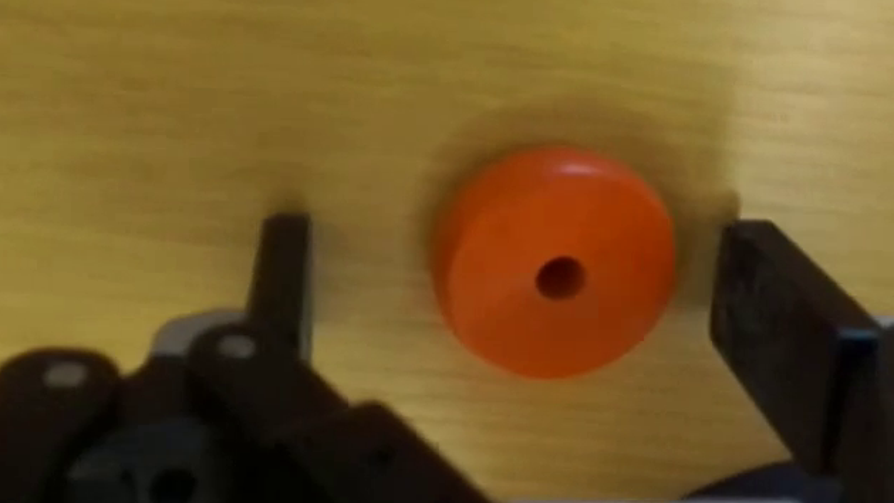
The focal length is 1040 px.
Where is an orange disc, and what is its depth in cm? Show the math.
Pixel: (556, 257)
Edges: (432, 262), (674, 262)
Size in pixels = 674 - 432 = 242 px
Physical size: about 3.7 cm
Distance = focal length * physical size / size in pixels = 1040 * 3.7 / 242 = 15.9 cm
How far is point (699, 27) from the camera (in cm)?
15.6
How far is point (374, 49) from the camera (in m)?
0.153
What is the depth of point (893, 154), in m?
0.166
